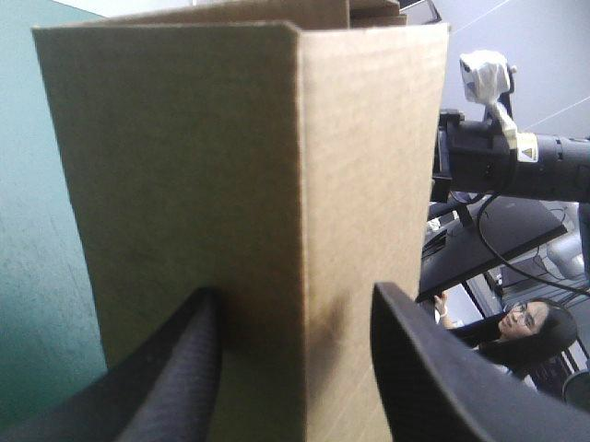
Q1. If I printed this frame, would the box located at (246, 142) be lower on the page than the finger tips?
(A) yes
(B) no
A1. (B) no

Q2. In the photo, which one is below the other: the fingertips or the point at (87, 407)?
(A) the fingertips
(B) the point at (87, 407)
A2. (B) the point at (87, 407)

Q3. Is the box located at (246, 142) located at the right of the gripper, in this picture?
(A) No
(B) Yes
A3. (A) No

